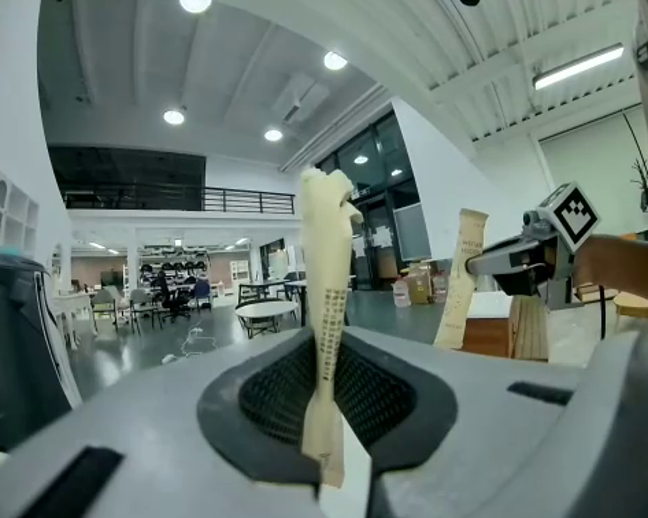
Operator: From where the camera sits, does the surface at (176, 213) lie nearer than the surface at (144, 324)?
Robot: No.
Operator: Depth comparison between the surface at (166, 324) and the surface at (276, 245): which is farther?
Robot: The surface at (276, 245).
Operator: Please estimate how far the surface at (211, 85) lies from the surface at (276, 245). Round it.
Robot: 6.7 meters.
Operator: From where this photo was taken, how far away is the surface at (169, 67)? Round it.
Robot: 3.1 meters.
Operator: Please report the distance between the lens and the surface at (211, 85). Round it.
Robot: 4.1 meters.
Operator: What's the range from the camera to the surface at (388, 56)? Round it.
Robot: 1.1 meters.
